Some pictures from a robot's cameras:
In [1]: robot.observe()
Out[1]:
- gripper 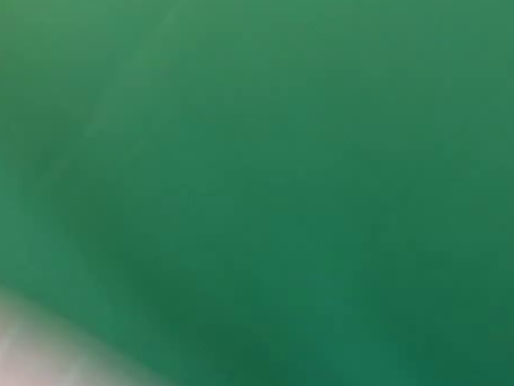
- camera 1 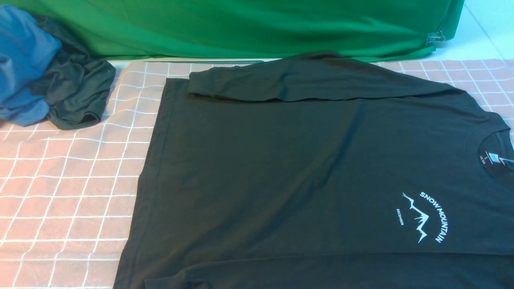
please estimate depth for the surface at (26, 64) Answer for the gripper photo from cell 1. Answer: Approximately 584 millimeters
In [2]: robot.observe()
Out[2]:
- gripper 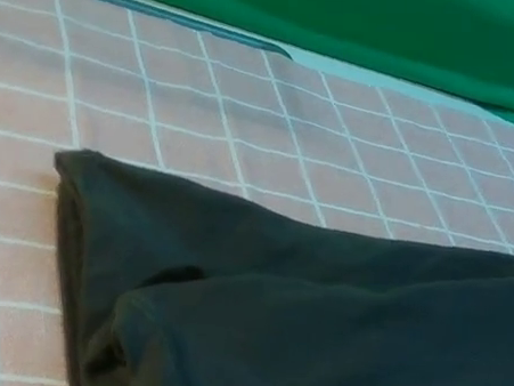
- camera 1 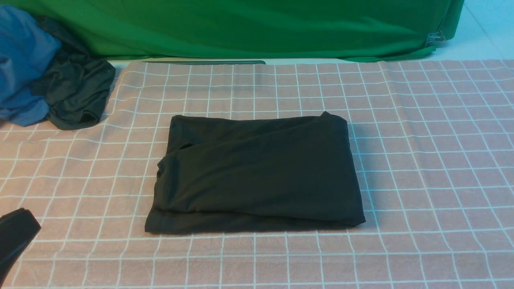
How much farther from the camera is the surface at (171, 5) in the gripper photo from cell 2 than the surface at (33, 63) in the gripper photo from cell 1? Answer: 115 millimeters
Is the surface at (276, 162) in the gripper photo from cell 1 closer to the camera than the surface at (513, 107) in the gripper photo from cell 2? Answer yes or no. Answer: Yes
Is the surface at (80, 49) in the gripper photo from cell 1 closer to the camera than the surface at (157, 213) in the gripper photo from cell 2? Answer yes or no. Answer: No
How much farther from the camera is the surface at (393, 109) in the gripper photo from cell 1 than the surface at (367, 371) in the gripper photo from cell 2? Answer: 128 millimeters
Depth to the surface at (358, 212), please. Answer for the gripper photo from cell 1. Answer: Approximately 603 millimeters
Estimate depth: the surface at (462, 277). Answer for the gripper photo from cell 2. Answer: Approximately 562 millimeters
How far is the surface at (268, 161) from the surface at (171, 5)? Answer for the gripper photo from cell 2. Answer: Approximately 152 millimeters
